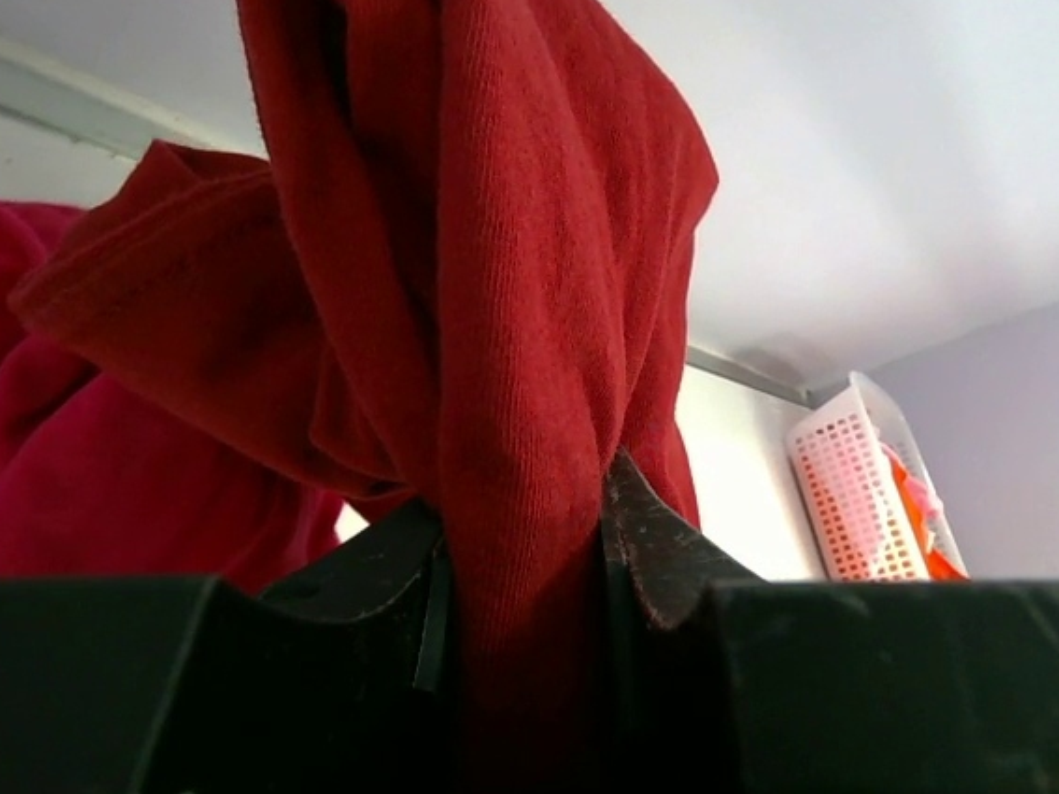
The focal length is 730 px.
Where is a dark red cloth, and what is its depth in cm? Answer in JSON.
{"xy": [409, 212], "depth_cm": 10.2}
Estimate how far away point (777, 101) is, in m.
0.417
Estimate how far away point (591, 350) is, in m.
0.098
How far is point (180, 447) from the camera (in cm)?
18.2
